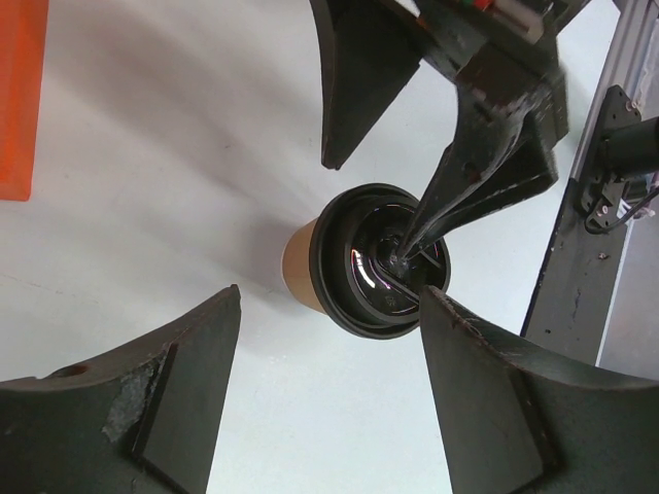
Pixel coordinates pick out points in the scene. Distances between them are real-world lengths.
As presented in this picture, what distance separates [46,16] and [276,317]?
0.236m

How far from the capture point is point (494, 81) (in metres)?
0.108

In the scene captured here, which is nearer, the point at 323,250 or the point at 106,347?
the point at 323,250

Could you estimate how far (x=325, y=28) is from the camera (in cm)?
17.4

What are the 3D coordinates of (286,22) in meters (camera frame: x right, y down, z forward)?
(-0.037, -0.181, 0.317)

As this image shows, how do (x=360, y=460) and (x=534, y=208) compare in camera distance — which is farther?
(x=534, y=208)

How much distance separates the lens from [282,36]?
0.314 meters

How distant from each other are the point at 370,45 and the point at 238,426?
0.246m

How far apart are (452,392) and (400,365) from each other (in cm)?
23.7

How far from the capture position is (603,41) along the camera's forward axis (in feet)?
1.754

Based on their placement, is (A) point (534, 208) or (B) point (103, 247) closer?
(B) point (103, 247)

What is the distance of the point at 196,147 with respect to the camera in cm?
27.6

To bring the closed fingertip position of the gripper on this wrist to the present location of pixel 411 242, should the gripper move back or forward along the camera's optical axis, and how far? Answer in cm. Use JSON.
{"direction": "forward", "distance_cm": 4.6}

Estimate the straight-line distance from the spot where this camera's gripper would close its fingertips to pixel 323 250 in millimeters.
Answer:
62

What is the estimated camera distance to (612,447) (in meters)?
0.053

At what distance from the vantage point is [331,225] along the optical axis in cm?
21.0

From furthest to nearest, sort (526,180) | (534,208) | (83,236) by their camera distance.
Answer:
(534,208), (83,236), (526,180)

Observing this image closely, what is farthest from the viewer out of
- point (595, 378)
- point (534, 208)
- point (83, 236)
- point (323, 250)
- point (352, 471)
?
point (534, 208)

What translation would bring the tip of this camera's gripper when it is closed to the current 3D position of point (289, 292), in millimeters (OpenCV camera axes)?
(-30, 14, 150)

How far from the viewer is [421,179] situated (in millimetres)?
366

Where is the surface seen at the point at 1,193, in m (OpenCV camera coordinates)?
(-0.176, -0.030, 0.211)

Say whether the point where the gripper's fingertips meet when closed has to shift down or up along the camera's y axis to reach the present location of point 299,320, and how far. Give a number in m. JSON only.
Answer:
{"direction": "down", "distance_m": 0.035}

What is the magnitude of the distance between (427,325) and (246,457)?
20.1 cm

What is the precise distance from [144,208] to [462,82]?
0.216m

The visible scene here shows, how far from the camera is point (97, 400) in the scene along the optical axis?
2.38 inches

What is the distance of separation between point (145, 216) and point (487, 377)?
0.773 feet

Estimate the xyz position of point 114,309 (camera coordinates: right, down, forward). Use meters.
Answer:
(-0.134, 0.036, 0.245)
